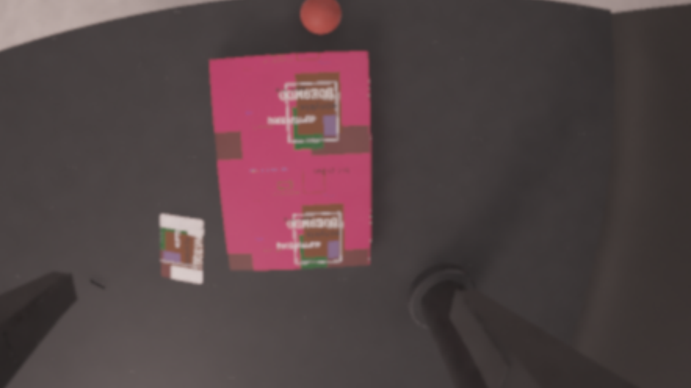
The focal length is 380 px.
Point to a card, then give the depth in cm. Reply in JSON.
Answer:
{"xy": [182, 247], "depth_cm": 42.3}

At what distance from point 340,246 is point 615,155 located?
476 mm

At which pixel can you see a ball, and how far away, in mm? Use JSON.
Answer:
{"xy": [320, 13], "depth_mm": 328}

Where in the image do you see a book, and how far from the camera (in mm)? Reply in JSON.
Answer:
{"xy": [293, 158], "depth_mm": 383}

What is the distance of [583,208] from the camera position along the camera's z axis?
0.471 m

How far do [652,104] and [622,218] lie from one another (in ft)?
0.616

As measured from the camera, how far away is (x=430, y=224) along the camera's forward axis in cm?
44.8

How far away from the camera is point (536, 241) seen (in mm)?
475

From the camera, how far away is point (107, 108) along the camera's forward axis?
0.364m

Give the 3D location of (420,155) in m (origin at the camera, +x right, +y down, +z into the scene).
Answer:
(0.085, -0.042, 0.421)

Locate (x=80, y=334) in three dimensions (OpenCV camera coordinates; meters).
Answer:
(-0.392, 0.224, 0.451)

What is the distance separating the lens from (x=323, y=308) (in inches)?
18.41

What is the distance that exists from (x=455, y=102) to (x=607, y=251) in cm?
41.4

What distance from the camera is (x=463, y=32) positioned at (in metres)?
0.384

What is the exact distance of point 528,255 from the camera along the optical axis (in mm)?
480

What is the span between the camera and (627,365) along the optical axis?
1.542 ft

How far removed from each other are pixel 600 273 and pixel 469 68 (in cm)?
45.5
